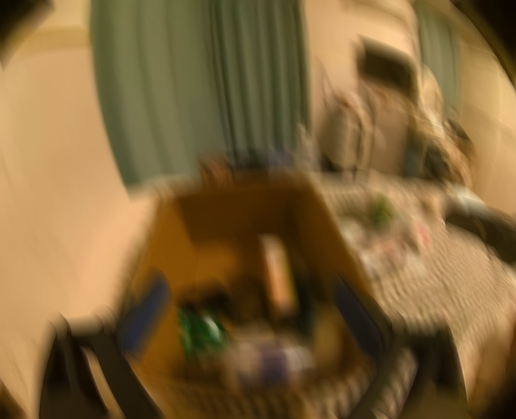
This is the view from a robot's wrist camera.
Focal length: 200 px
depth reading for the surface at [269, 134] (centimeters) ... 195
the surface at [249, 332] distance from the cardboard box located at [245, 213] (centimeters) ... 19
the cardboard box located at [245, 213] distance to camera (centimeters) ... 34
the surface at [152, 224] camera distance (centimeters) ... 24
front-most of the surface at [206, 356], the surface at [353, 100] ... surface at [206, 356]
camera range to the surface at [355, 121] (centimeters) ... 136
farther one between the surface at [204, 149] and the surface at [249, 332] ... surface at [204, 149]
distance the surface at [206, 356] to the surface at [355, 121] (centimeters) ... 179
